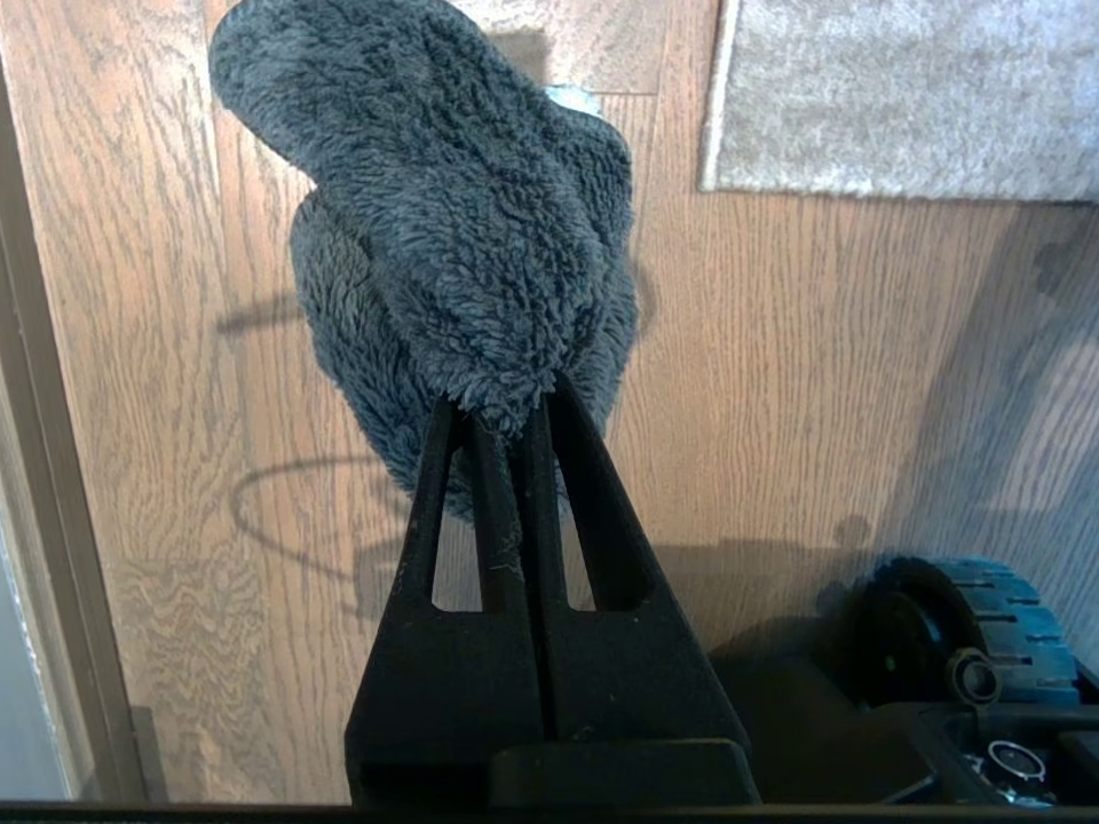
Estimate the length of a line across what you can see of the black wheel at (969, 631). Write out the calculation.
Actual size ≈ 12.7 cm
Endpoints: (854, 631), (1061, 631)
Apparent size = 1061 - 854 = 207 px
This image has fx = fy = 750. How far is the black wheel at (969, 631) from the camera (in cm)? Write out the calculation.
Distance = focal length · actual size / apparent size = 750 · 12.7 / 207 = 46.0 cm
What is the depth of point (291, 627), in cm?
57.4
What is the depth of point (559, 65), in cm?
41.6
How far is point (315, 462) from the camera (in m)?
0.517
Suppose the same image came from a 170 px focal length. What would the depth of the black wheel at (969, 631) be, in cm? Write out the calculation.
Distance = focal length · actual size / apparent size = 170 · 12.7 / 207 = 10.4 cm
